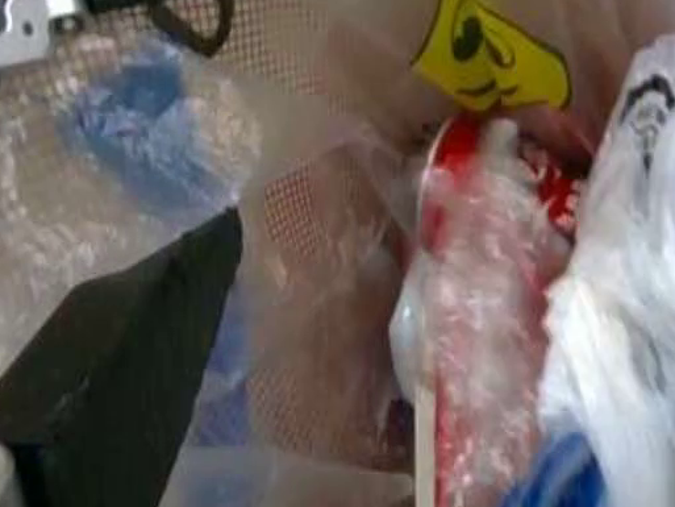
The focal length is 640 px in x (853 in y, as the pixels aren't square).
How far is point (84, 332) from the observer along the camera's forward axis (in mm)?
94

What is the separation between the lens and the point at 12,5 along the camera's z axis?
0.164m

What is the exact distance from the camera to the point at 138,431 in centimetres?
9.6

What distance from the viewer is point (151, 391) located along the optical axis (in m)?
0.099
